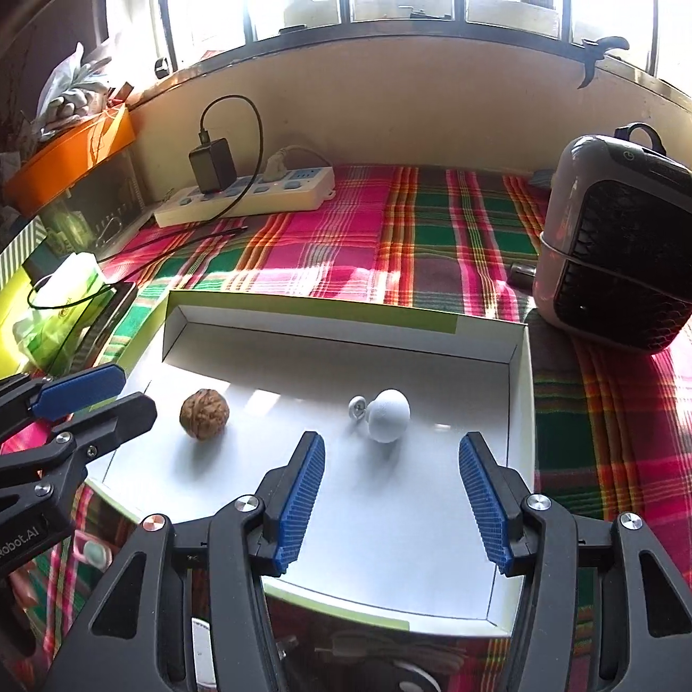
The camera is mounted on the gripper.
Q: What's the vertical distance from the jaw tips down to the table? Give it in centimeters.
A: The fingertips are 3.2 cm off the table.
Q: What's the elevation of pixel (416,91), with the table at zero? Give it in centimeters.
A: Measured up from the table, pixel (416,91) is at 11.2 cm.
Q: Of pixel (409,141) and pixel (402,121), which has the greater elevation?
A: Of pixel (409,141) and pixel (402,121), pixel (402,121) is higher.
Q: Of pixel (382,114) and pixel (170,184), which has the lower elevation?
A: The one that's lower is pixel (170,184).
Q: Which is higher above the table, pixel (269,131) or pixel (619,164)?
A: Of pixel (269,131) and pixel (619,164), pixel (619,164) is higher.
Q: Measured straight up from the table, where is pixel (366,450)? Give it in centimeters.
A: Measured up from the table, pixel (366,450) is at 0.0 cm.
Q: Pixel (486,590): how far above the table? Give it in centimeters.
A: Pixel (486,590) is 0.0 cm above the table.
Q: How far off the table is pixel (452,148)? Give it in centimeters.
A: Measured up from the table, pixel (452,148) is at 3.2 cm.
